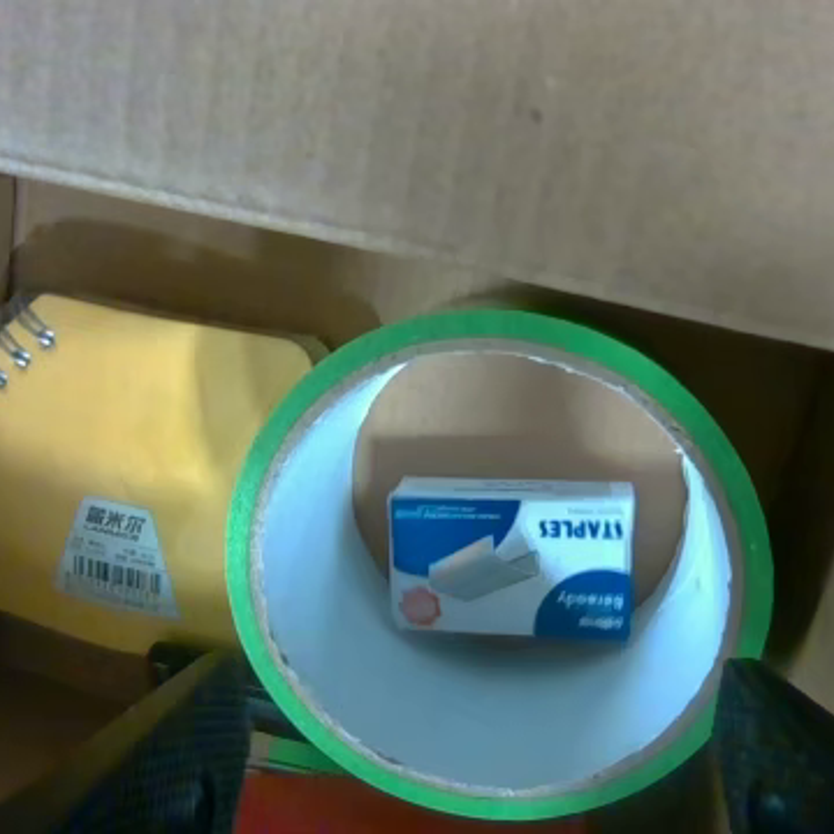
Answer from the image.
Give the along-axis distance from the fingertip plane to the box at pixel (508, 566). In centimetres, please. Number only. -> 5.9
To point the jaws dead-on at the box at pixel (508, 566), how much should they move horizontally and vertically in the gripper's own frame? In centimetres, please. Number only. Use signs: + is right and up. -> (0.5, -2.4)
